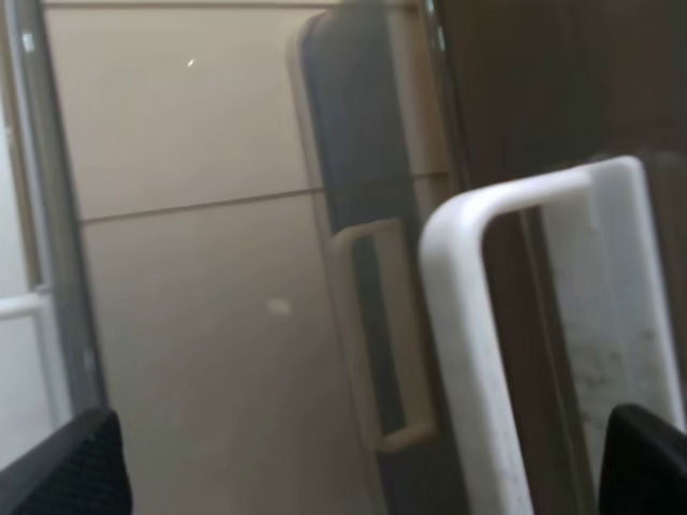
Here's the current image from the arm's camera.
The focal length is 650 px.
depth of point 66,451 ... 10.1 centimeters.
point 291,159 depth (from camera) ... 32.9 centimeters.
distance from point 267,49 to point 639,490 ... 27.3 centimeters.
point 103,414 z-depth ... 11.4 centimeters.
point 265,179 depth estimate ... 32.3 centimeters.
point 267,49 distance to camera ... 32.2 centimeters.
point 643,472 z distance from camera ... 10.1 centimeters.
point 639,490 camera depth ... 10.3 centimeters.
